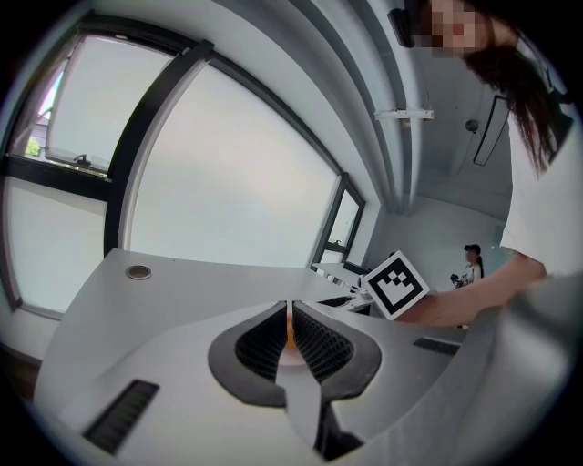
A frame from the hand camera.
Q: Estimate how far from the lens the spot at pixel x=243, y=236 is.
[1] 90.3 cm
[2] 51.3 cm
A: [1] 90.3 cm
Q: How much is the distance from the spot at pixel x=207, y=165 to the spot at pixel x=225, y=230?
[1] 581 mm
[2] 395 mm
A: [2] 395 mm
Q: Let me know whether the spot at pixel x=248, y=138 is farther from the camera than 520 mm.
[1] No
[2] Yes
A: [2] Yes
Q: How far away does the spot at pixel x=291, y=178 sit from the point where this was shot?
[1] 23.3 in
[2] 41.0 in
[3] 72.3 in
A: [2] 41.0 in
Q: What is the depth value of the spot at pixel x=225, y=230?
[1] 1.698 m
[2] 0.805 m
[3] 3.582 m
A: [2] 0.805 m
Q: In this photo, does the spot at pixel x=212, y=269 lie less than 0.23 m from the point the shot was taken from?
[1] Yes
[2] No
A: [2] No
